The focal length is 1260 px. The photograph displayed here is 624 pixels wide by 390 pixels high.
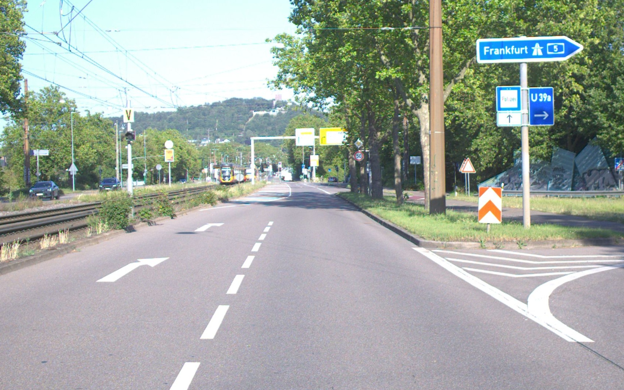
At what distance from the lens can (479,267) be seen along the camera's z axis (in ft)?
70.8

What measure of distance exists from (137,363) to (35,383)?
124cm

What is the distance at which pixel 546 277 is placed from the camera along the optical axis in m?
19.7

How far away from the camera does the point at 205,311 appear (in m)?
14.3

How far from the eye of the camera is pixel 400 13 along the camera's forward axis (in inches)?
1802

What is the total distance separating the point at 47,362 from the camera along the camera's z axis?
10.4 meters

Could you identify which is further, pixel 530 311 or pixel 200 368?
pixel 530 311

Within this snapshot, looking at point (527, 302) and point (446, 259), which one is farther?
point (446, 259)

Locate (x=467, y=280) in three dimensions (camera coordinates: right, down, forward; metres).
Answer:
(2.31, 1.26, 18.82)

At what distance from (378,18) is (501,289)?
32.5 m

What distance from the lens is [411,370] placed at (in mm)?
10096

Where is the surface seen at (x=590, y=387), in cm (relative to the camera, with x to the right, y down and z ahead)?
(210, 144, 948)

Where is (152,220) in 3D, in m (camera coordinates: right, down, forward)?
(-4.62, 0.72, 36.62)

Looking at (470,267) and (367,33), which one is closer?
(470,267)

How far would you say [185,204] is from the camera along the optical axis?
142 feet

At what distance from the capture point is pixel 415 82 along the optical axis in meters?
47.7

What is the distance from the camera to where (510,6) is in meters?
41.2

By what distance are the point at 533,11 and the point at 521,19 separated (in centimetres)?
654

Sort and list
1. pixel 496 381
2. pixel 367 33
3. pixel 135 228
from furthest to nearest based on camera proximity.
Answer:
pixel 367 33 → pixel 135 228 → pixel 496 381

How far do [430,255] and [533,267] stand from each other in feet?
11.5

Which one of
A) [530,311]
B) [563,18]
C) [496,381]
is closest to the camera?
[496,381]

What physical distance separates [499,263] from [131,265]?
21.1 ft

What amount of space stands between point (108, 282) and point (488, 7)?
26141 millimetres
